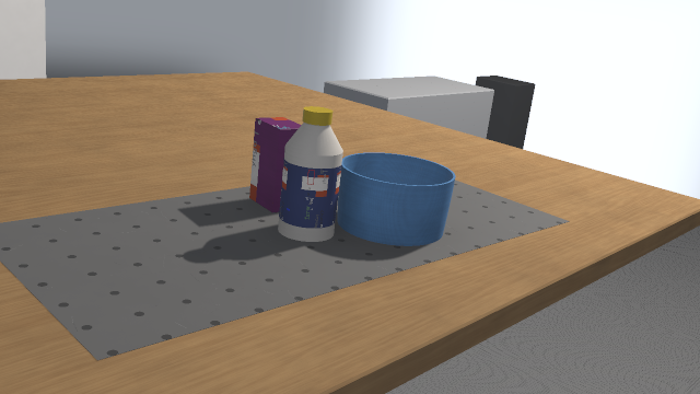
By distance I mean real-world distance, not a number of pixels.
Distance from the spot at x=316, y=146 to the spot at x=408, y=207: 11.6 cm
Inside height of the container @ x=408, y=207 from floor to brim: 6.4 cm
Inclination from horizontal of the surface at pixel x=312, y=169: 89 deg
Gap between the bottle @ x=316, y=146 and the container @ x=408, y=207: 1.0 cm
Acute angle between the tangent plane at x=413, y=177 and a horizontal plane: 87 deg
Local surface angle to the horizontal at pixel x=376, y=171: 87 deg
